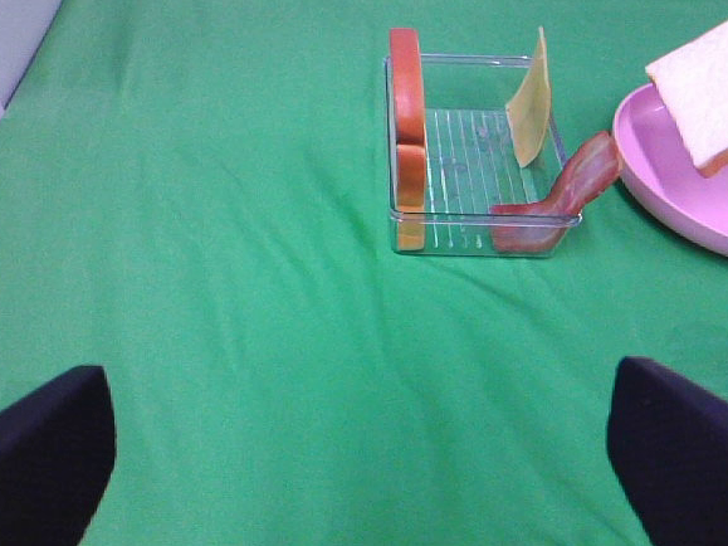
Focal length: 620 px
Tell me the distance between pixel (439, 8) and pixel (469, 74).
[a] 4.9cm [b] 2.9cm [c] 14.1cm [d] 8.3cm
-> c
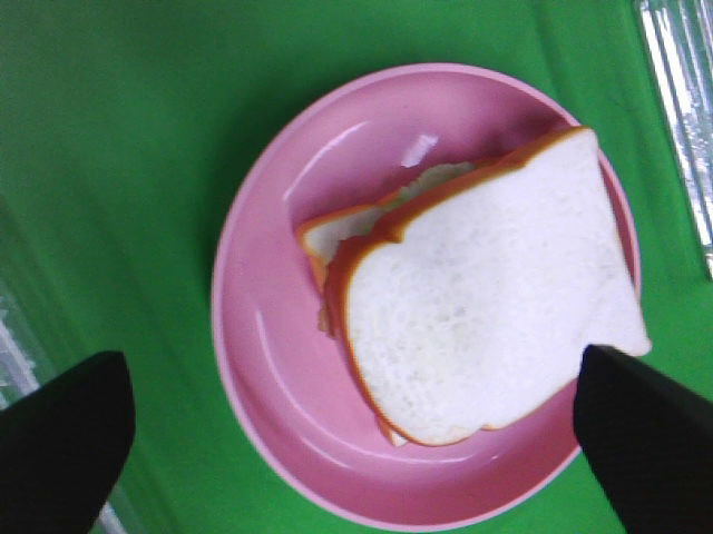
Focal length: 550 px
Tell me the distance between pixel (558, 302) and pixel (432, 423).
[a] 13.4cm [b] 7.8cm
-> b
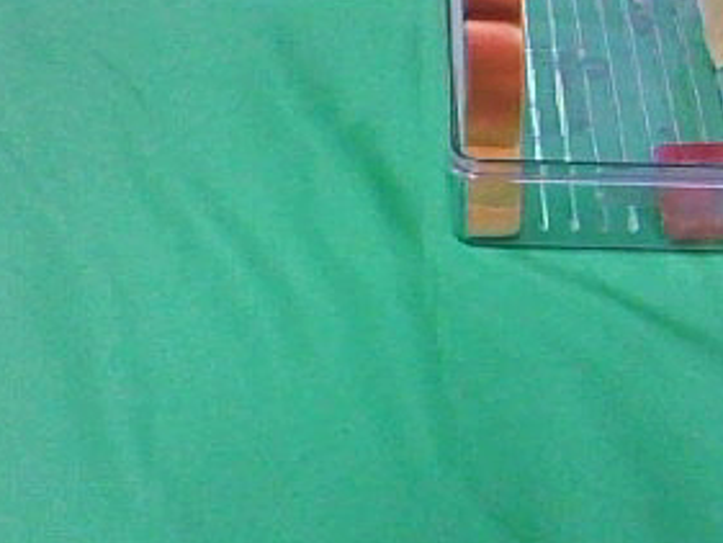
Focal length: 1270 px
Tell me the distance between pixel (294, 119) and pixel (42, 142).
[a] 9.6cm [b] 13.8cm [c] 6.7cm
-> a
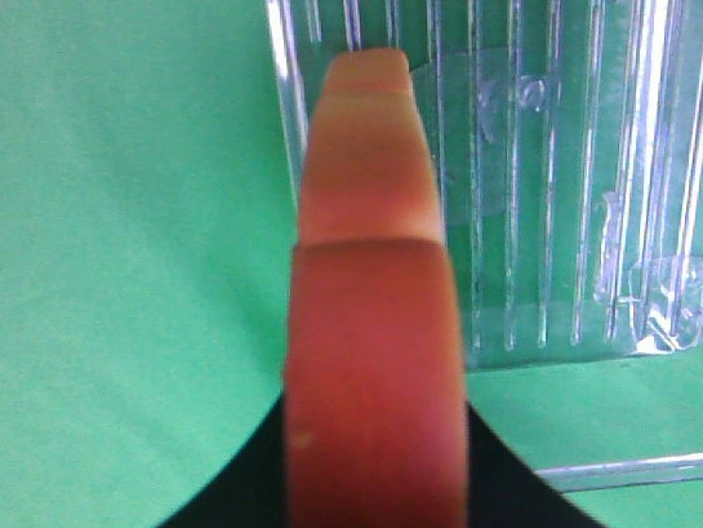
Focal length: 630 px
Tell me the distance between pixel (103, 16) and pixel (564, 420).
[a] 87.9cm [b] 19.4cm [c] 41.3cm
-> b
